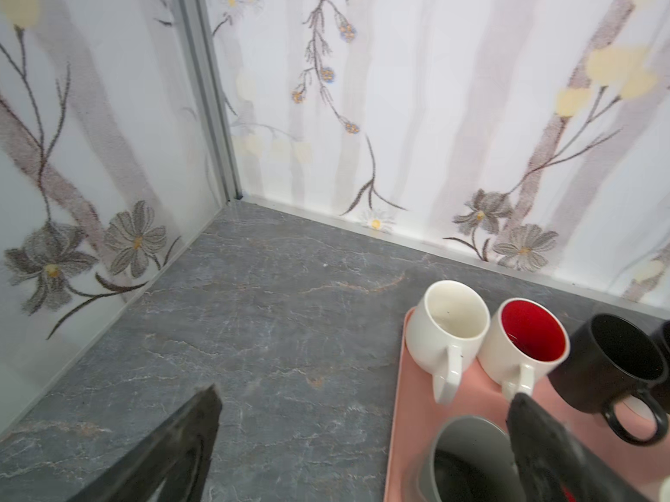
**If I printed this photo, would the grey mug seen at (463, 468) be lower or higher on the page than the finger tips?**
Lower.

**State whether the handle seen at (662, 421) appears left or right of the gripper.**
right

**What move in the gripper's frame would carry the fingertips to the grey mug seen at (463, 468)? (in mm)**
right 107, down 245 and forward 106

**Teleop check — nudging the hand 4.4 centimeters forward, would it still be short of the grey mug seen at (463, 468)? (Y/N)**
Y.

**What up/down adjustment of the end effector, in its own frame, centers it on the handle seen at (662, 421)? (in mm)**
down 206

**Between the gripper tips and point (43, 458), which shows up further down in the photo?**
Point (43, 458).

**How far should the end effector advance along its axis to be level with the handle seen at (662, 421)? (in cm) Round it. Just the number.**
12

